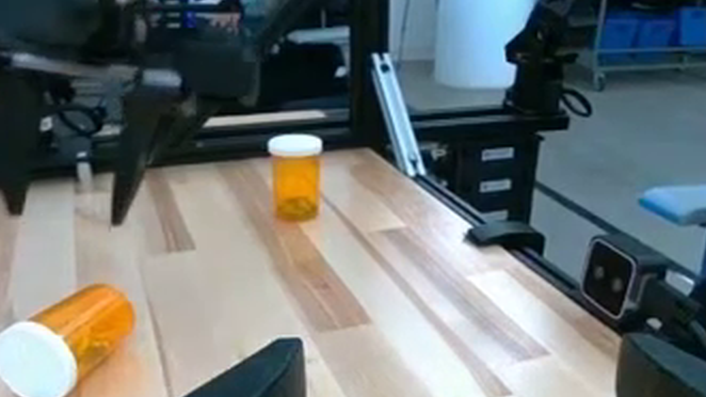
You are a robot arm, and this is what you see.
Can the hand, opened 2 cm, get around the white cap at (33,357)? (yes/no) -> no
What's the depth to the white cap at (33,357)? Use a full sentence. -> In this image, the depth of the white cap at (33,357) is roughly 14.1 in.
